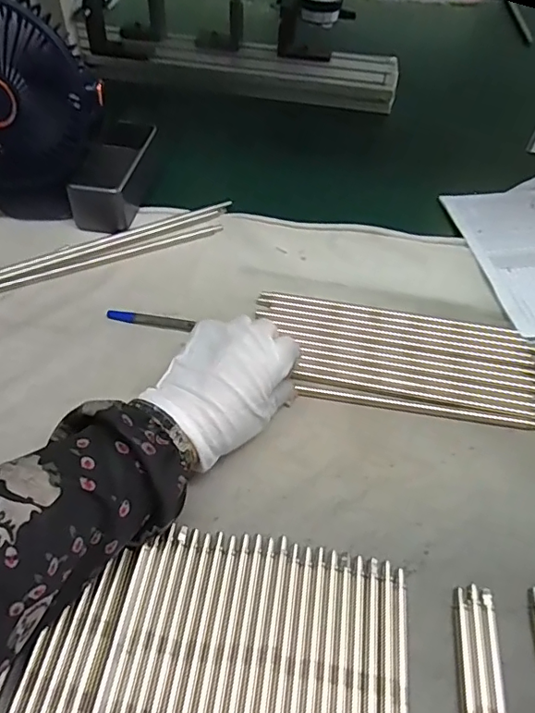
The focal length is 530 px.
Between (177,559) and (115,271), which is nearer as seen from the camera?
(177,559)

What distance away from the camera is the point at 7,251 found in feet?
1.674

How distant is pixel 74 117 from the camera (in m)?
0.467

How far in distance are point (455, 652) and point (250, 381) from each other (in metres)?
0.196

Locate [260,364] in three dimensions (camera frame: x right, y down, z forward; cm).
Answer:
(-0.5, 0.6, 35.6)

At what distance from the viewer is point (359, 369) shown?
42.7 centimetres

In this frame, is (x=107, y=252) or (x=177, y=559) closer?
(x=177, y=559)

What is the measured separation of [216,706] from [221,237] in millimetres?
393

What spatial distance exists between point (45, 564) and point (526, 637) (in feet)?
0.876

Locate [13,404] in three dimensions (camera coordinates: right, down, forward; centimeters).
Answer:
(-19.4, 3.7, 40.5)

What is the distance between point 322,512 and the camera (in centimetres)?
35.3

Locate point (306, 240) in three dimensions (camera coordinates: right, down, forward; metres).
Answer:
(0.038, -0.114, 0.527)

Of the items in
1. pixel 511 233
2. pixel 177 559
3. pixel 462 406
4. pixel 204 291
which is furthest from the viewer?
pixel 511 233

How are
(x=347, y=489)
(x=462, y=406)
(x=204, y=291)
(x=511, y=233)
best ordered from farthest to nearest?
(x=511, y=233), (x=204, y=291), (x=462, y=406), (x=347, y=489)

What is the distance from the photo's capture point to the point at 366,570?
326 millimetres

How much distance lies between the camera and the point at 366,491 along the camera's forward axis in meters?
0.364

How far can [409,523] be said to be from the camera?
13.74 inches

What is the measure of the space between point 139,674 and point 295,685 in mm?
84

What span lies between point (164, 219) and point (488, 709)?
470mm

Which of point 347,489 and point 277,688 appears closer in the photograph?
point 277,688

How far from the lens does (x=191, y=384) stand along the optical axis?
1.120 ft

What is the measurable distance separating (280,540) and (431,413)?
0.153m

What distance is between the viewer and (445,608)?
315 mm
